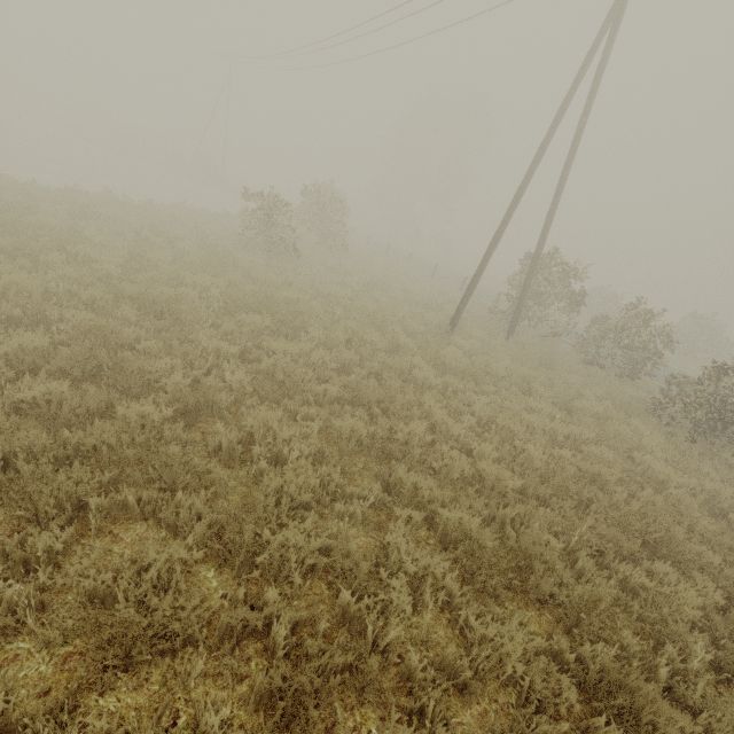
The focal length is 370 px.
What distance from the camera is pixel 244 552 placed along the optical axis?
3.35 meters

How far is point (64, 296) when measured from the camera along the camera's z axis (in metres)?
6.61

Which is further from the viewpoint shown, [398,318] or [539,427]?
[398,318]

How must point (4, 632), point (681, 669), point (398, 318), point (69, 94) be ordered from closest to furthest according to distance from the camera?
point (4, 632), point (681, 669), point (398, 318), point (69, 94)

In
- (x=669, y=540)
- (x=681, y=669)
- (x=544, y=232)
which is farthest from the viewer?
(x=544, y=232)

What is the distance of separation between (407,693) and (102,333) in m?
6.03

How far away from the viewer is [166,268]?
8992 mm

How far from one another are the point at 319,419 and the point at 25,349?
3965 mm

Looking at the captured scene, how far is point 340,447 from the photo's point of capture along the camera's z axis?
5641mm

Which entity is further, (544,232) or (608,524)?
(544,232)

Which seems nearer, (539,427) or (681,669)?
(681,669)

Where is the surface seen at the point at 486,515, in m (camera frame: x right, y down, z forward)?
(1.60, 1.99, 4.91)

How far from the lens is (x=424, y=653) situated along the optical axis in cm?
320

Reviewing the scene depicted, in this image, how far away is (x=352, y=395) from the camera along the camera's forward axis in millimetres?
6402

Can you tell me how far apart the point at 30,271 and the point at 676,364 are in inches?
1160

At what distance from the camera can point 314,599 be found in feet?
11.1

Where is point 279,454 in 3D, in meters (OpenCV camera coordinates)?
(-1.14, 1.14, 4.79)

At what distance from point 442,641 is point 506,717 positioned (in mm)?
726

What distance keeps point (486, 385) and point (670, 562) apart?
4693 millimetres

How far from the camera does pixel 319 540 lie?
3438 mm
